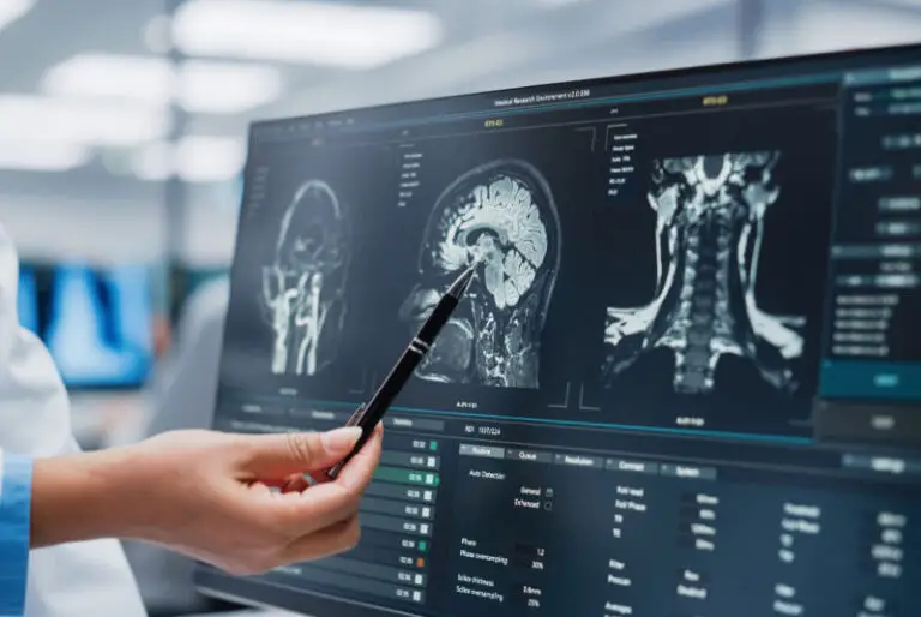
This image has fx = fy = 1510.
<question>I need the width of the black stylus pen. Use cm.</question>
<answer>0.8</answer>
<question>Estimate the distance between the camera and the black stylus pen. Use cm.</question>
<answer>73.0</answer>
